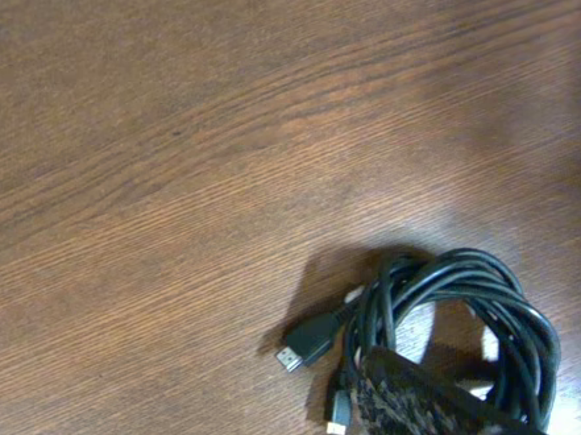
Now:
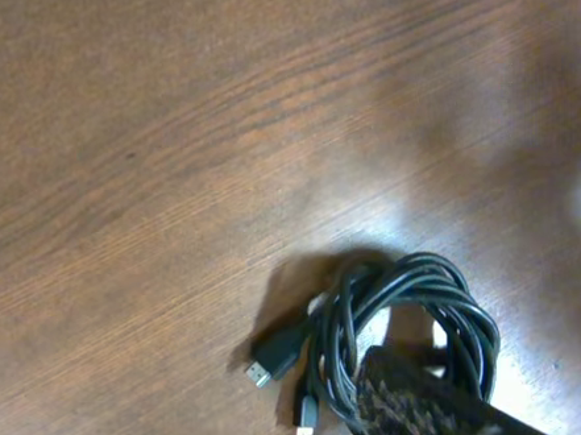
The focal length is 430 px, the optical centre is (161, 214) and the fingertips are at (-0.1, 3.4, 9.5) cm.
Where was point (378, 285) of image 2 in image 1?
[419, 275]
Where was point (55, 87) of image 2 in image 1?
[112, 66]
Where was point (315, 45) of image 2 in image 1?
[363, 44]
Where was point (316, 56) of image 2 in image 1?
[363, 54]
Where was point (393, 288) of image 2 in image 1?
[435, 279]
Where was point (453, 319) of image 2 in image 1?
[503, 321]
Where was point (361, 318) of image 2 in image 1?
[400, 308]
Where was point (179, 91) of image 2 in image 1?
[227, 78]
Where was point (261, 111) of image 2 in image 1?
[306, 101]
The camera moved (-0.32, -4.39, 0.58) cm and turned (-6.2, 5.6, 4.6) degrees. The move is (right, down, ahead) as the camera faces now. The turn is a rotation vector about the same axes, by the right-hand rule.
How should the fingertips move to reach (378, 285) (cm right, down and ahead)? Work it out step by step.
In image 1: (419, 275)
Lens distortion: small
Without the rotation = (419, 275) rotated by (6.2, -5.6, -4.6) degrees = (365, 208)
Shift in y = 208 − 285 = -77 px
Pixels from centre = 208 − 214 = -6 px
Depth = (focal length × move down − pixels from centre × move ahead) ÷ shift = (430 × (-4.39) − (-6) × 0.58) ÷ (-77) = (-1887.7 − (-3.48)) ÷ (-77) = -1884.22 ÷ (-77) = 24.5 cm
Right of the camera = (x − centre x) × depth ÷ focal length = (378 − 161) × 24.5 ÷ 430 = 12.4 cm
Down from the camera = (y − centre y) × depth ÷ focal length = (285 − 214) × 24.5 ÷ 430 = 4.0 cm
From the fingertips = (right, down, depth) − fingertips = (12.4, 4.0, 24.5) − (-0.1, 3.4, 9.5) = (12.5, 0.6, 15.0) cm
Would the fingertips close on that exact spot? no
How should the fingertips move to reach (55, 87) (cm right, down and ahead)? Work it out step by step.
In image 1: (112, 66)
Lens distortion: small
Without the rotation = (112, 66) rotated by (6.2, -5.6, -4.6) degrees = (51, 15)
Shift in y = 15 − 87 = -72 px
Pixels from centre = 15 − 214 = -199 px
Depth = (focal length × move down − pixels from centre × move ahead) ÷ shift = (430 × (-4.39) − (-199) × 0.58) ÷ (-72) = (-1887.7 − (-115.42)) ÷ (-72) = -1772.28 ÷ (-72) = 24.6 cm
Right of the camera = (x − centre x) × depth ÷ focal length = (55 − 161) × 24.6 ÷ 430 = -6.1 cm
Down from the camera = (y − centre y) × depth ÷ focal length = (87 − 214) × 24.6 ÷ 430 = -7.3 cm
From the fingertips = (right, down, depth) − fingertips = (-6.1, -7.3, 24.6) − (-0.1, 3.4, 9.5) = (-6.0, -10.7, 15.1) cm
Would the fingertips close on that exact spot? no
